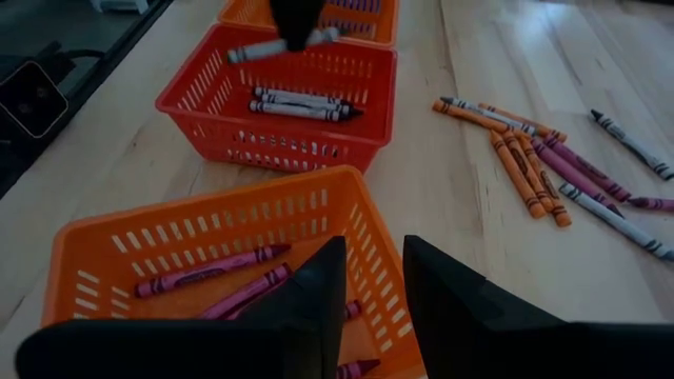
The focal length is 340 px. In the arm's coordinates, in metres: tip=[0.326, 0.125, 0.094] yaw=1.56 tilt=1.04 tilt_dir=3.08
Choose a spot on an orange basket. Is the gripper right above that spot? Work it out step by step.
Orange basket: at (125, 253)
Going straight down, the gripper lands at: (341, 343)
Offset right in the image ≈ -0.120 m
Offset up in the image ≈ 0.034 m
Image right, in the arm's axes = (cos(yaw), sin(yaw)) = (cos(1.56), sin(1.56)) = (0.011, 1.000)
Image up, in the arm's axes = (-sin(yaw), cos(yaw)) = (-1.000, 0.011)
Move = offset right * image right + offset up * image up = -0.120 * (0.011, 1.000) + 0.034 * (-1.000, 0.011) = (-0.035, -0.120) m
New position = tip + move = (0.326, 0.125) + (-0.035, -0.120) = (0.291, 0.005) m
Distance to move = sqrt((-0.035)^2 + (-0.120)^2) = 0.125 m
Lined up (within 0.02 m)? 0.125 >= 0.02, so no
